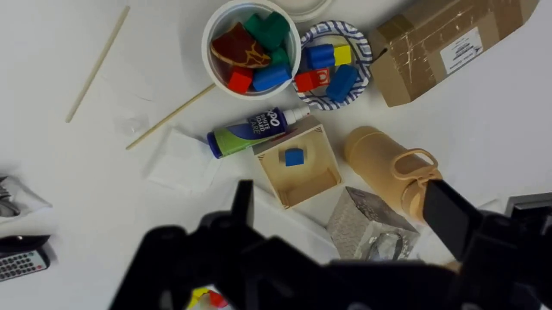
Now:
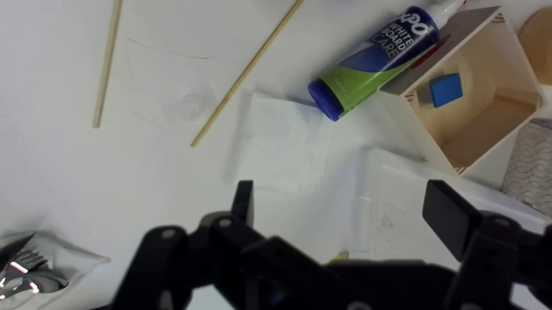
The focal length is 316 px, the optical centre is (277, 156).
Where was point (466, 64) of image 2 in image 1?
[313, 146]
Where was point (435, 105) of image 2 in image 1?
[286, 164]
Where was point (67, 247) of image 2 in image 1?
[25, 190]
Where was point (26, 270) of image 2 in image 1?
out of view
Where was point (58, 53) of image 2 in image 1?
[57, 75]
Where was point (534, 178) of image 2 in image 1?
[338, 224]
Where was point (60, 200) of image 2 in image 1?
[29, 160]
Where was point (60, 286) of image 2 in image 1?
[14, 213]
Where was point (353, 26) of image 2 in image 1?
[244, 106]
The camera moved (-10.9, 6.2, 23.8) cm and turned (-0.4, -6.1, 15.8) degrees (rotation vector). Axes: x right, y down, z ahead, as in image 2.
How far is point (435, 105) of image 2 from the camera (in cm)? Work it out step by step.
Match in image 1: (286, 164)
Lens distortion: small
Corrected for the turn = (286, 164) rotated by (0.4, 6.1, -15.8) degrees = (321, 154)
Disparity in x = 321 - 435 = -114 px
Pixels from centre = 321 - 277 = 44 px
Depth = (focal length × move right - pixels from centre × move ahead) / disparity = (316 × (-10.9) - 44 × 23.8) / (-114) = (-3444.4 - 1047.2) / (-114) = -4491.6 / (-114) = 39.4 cm
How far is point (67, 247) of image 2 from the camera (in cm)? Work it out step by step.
Match in image 1: (25, 190)
Lens distortion: small
Corrected for the turn = (25, 190) rotated by (0.4, 6.1, -15.8) degrees = (92, 244)
Disparity in x = 92 - 67 = 25 px
Pixels from centre = 92 - 277 = -185 px
Depth = (focal length × move right - pixels from centre × move ahead) / disparity = (316 × (-10.9) - (-185) × 23.8) / 25 = (-3444.4 - (-4403)) / 25 = 958.6 / 25 = 38.3 cm
